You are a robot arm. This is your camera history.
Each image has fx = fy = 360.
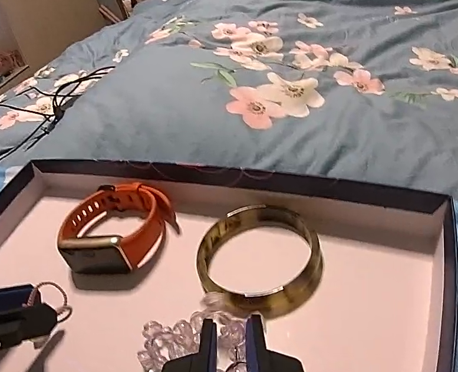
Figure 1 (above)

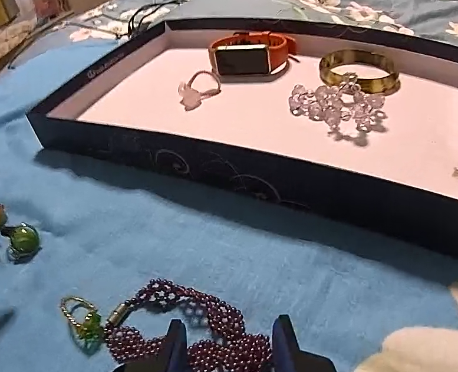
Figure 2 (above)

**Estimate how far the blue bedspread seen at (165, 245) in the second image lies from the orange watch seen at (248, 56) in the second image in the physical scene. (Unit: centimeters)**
approx. 16.8 centimetres

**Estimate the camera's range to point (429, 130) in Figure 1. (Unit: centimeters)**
approx. 37.7 centimetres

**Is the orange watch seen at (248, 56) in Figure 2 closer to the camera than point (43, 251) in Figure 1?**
no

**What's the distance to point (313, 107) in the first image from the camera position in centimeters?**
approx. 47.1 centimetres

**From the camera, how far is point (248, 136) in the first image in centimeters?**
approx. 41.7 centimetres

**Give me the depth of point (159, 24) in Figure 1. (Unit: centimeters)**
approx. 100.6 centimetres

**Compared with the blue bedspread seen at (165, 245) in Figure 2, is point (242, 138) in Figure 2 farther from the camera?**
yes

